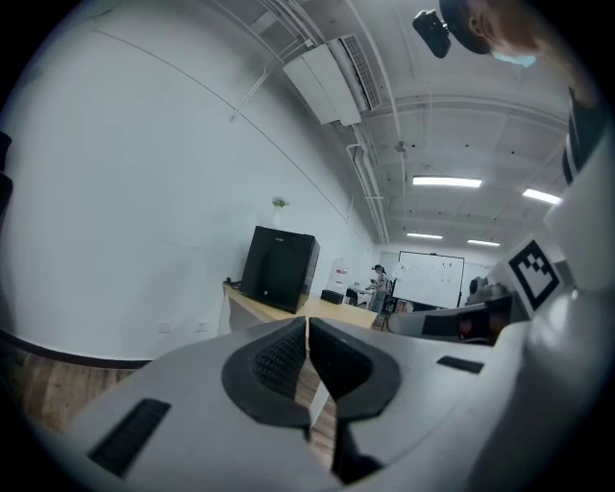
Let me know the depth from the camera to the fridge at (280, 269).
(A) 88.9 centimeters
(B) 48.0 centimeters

(A)

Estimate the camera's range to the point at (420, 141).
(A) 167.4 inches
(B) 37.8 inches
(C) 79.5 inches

(C)

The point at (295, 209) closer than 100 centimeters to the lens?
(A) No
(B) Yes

(A)

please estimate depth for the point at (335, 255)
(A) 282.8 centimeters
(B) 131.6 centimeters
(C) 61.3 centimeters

(A)

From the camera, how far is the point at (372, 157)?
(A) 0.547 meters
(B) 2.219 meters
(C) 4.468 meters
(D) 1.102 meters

(B)

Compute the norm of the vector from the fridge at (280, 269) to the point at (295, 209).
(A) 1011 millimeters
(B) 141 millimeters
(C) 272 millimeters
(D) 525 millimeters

(A)

